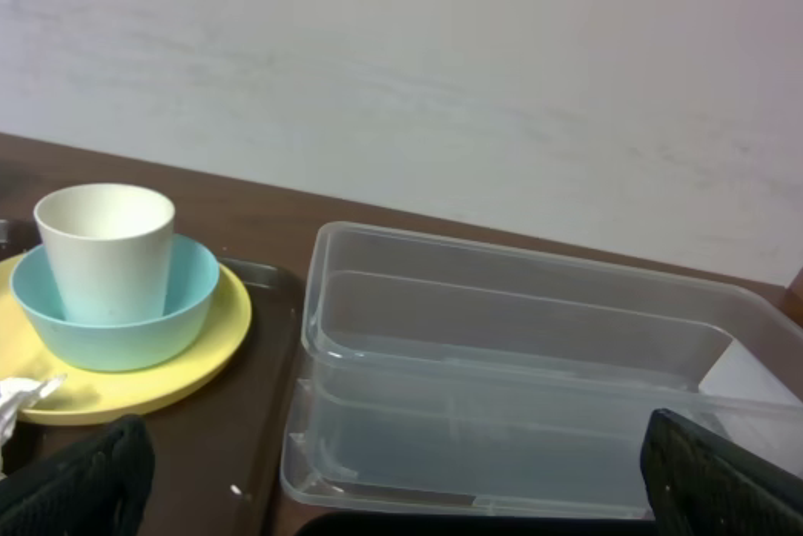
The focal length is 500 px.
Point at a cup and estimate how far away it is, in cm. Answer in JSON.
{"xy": [103, 221], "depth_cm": 31.5}
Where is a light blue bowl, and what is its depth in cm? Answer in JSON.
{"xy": [117, 347], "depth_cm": 29.1}
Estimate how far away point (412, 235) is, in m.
0.325
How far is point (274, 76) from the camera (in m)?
0.544
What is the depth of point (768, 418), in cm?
24.7
